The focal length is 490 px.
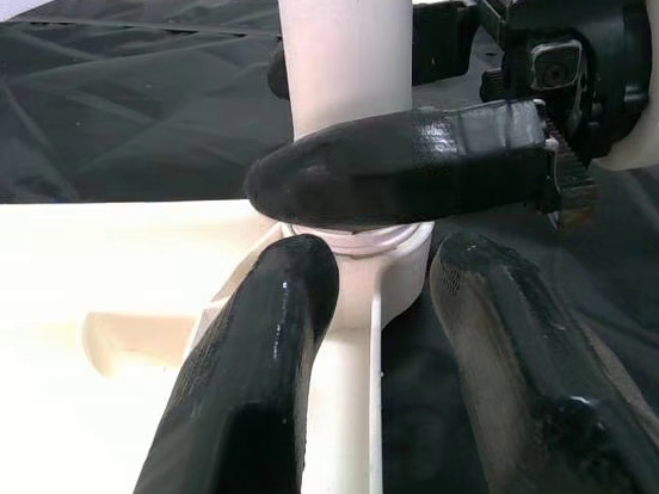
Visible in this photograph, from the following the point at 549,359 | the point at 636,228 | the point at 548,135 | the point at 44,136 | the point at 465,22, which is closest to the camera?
the point at 549,359

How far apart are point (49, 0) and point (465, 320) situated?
741 mm

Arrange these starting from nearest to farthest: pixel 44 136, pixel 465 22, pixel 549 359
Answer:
pixel 549 359 < pixel 465 22 < pixel 44 136

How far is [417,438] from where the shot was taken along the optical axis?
169mm

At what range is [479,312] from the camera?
74 millimetres

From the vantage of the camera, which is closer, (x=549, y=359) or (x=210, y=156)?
(x=549, y=359)

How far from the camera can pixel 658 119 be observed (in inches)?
4.83

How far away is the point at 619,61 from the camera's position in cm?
11.7

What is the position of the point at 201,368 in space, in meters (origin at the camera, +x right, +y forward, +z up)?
(-0.017, 0.064, -0.016)

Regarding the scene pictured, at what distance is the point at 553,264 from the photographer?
0.750 ft

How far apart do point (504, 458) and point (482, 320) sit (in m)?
0.02

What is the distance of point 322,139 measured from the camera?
11.6 cm

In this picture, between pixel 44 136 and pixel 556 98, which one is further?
pixel 44 136

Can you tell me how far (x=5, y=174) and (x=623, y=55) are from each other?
342 mm

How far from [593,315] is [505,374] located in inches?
6.65

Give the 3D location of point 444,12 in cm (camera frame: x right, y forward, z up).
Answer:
(4.1, 16.8, 8.3)

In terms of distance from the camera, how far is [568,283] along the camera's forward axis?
0.721ft

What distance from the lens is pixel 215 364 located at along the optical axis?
0.06 metres

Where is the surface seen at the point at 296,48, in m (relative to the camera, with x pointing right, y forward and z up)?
(-0.010, 0.143, 0.059)

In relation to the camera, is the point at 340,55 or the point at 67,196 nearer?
the point at 340,55

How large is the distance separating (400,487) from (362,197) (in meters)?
0.10

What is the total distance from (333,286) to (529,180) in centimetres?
5.4

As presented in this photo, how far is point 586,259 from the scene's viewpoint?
23.0cm
